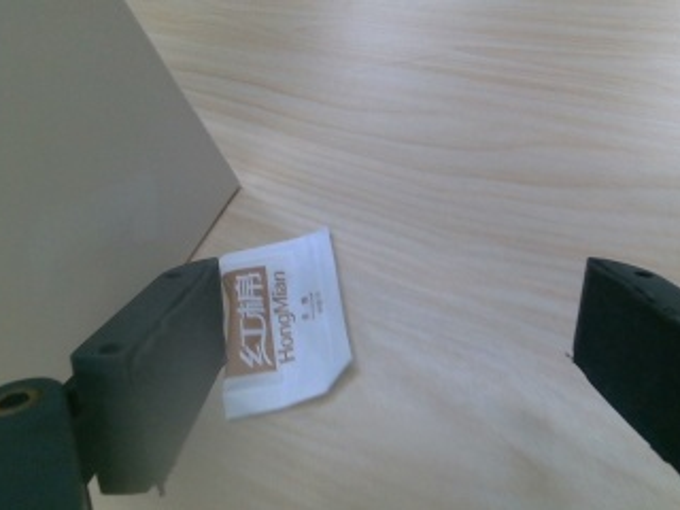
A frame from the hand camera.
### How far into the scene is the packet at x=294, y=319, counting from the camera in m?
0.181

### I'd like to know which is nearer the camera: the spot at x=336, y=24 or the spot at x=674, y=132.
spot at x=674, y=132

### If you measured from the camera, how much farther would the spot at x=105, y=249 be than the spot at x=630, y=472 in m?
0.037

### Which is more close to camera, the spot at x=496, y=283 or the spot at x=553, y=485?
spot at x=553, y=485

